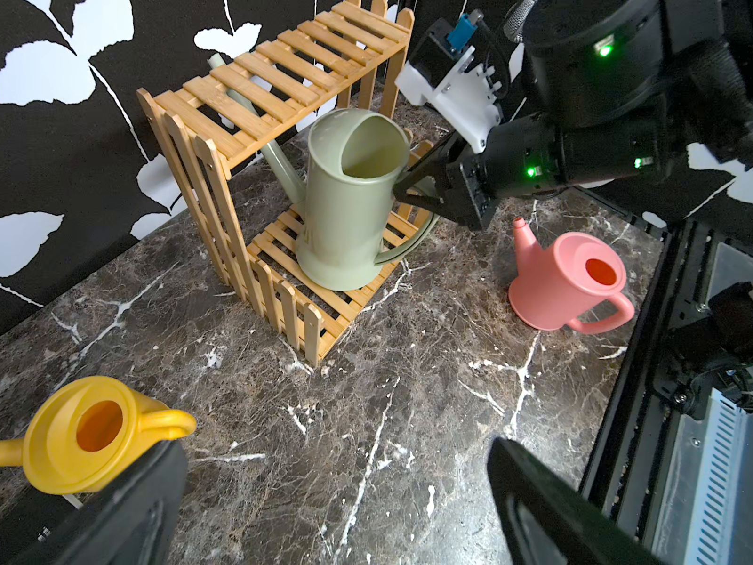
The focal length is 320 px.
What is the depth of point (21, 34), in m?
0.314
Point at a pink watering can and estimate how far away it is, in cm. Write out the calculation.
Position in the image: (565, 284)
Edges: (569, 326), (576, 232)
Apparent size = √((576 − 569)² + (326 − 232)²) = 94 px
Actual size ≈ 13.1 cm
Distance from the camera = focal length × actual size / apparent size = 320 × 13.1 / 94 = 44.6 cm
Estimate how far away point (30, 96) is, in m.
0.344
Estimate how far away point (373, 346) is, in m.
0.472
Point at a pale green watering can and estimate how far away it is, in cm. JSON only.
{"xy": [345, 220], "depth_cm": 36.6}
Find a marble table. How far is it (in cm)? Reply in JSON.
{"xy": [379, 391], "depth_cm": 44.1}
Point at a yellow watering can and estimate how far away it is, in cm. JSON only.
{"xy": [86, 436], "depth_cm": 30.0}
